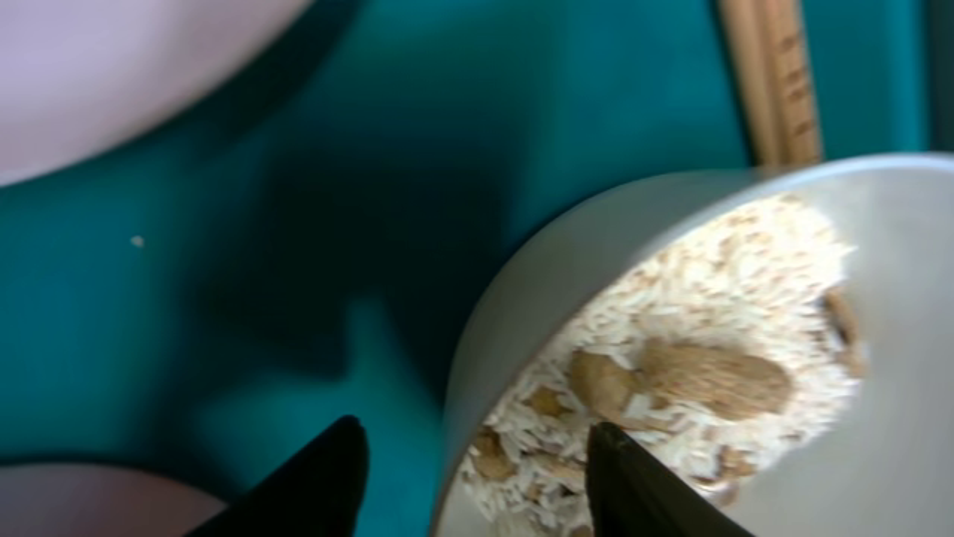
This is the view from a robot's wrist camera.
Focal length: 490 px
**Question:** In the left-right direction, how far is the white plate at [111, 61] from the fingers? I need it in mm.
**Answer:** 55 to the left

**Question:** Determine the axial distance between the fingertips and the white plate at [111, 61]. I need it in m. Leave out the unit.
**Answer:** 0.009

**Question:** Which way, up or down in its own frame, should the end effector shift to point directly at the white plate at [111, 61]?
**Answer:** up

